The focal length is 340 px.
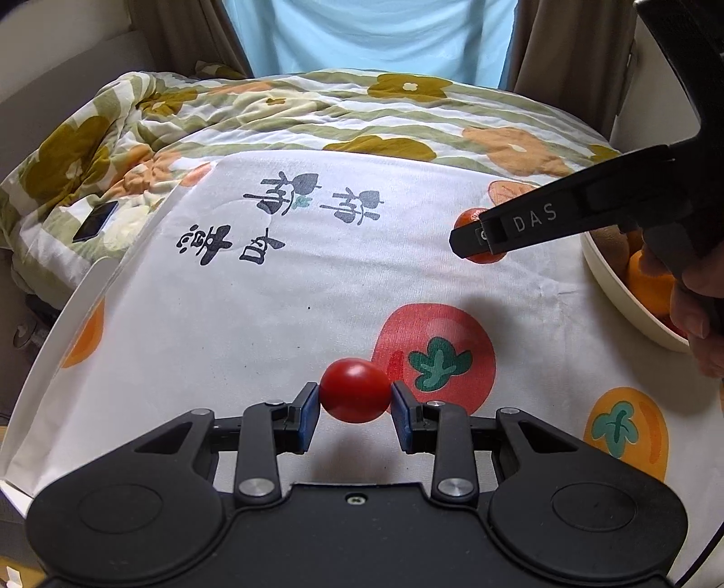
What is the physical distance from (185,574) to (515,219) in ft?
0.434

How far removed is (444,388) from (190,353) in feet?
0.522

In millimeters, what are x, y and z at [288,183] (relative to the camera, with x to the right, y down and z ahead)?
(-65, -126, 304)

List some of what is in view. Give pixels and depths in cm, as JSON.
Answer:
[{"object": "printed cloth", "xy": [271, 308], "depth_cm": 22.0}, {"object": "cherry tomato", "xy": [355, 397], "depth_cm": 13.4}]

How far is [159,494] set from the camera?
0.053 metres

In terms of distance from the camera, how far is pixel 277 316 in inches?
8.50

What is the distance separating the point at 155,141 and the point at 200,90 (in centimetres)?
34.6

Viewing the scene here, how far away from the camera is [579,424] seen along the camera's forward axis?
0.168 metres

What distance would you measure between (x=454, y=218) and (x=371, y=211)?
0.072 metres

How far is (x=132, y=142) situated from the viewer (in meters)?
0.704

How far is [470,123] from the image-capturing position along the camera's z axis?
2.582ft

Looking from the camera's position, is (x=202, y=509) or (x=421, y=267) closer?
(x=202, y=509)

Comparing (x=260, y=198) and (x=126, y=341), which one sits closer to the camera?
(x=126, y=341)

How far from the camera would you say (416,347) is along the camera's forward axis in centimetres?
20.2

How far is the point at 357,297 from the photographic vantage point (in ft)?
0.736

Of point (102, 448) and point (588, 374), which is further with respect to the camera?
point (588, 374)

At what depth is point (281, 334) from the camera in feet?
0.682

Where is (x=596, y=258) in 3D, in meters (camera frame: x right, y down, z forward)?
(0.183, -0.042, 0.206)
